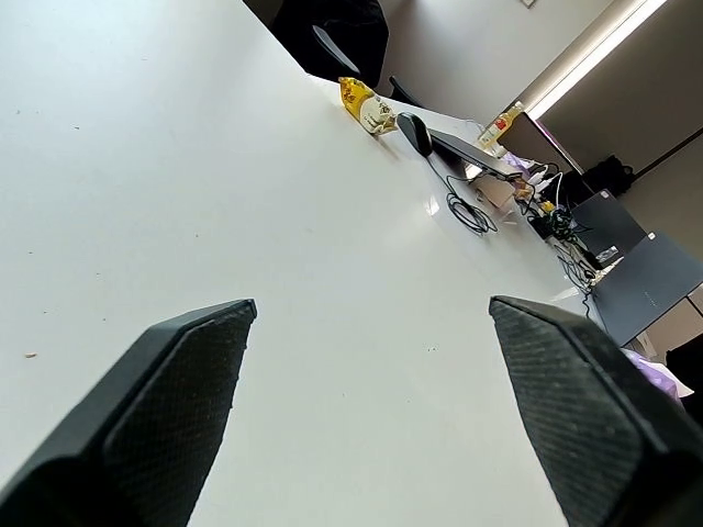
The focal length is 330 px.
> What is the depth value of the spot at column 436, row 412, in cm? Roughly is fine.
about 24 centimeters
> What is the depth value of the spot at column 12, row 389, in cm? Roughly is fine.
about 11 centimeters
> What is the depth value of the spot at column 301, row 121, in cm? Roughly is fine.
about 38 centimeters
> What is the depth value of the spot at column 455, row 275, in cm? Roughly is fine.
about 42 centimeters
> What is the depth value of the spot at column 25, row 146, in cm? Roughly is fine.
about 16 centimeters
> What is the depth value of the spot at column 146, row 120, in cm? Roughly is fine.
about 22 centimeters
